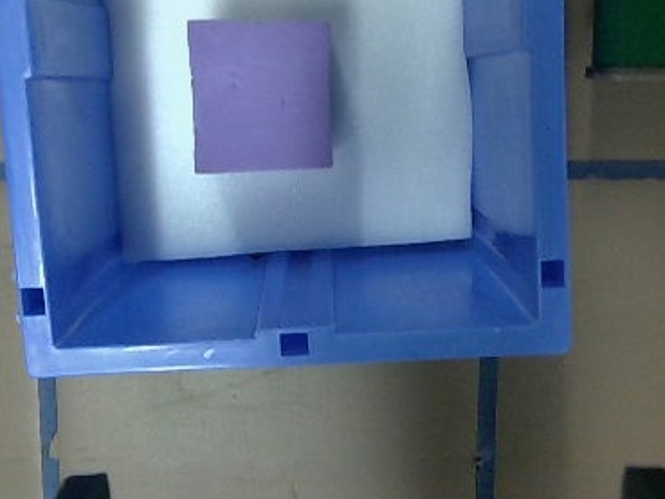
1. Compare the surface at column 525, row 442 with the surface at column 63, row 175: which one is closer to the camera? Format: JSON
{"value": "surface at column 63, row 175"}
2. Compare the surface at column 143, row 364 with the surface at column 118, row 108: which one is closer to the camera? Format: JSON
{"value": "surface at column 143, row 364"}
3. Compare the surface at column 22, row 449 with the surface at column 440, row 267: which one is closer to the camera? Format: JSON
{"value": "surface at column 440, row 267"}
